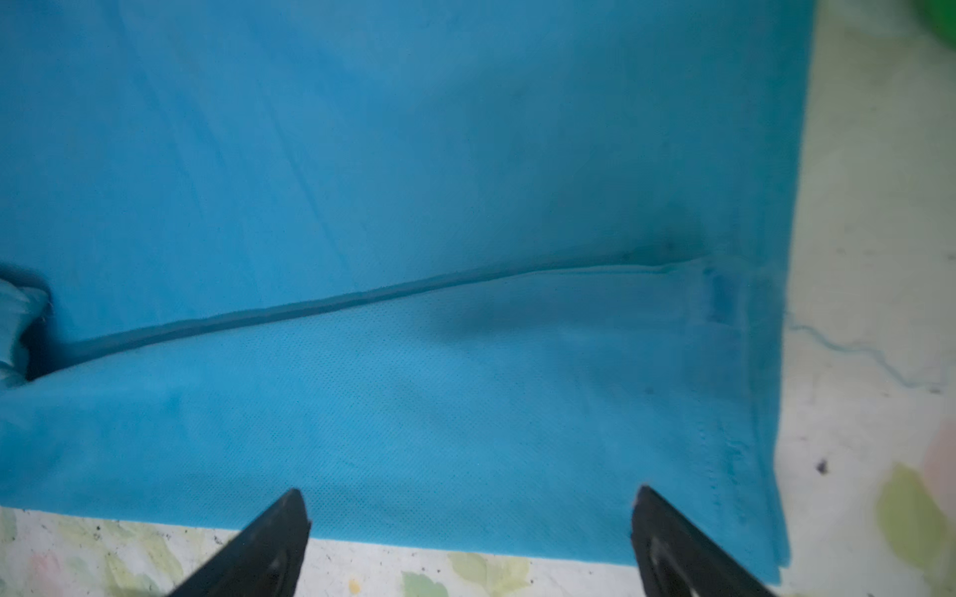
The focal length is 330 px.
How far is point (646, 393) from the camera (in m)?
0.133
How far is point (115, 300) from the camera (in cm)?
18.5
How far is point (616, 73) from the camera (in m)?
0.122
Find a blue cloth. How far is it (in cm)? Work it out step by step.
Position in the image: (466, 417)
Edges: (93, 361), (767, 424)
Size in the image = sqrt((767 - 93)^2 + (424 - 361)^2) = 677 px
Actual size: about 33.2 cm
Distance = focal length * actual size / size in the image = 330 * 33.2 / 677 = 16.2 cm
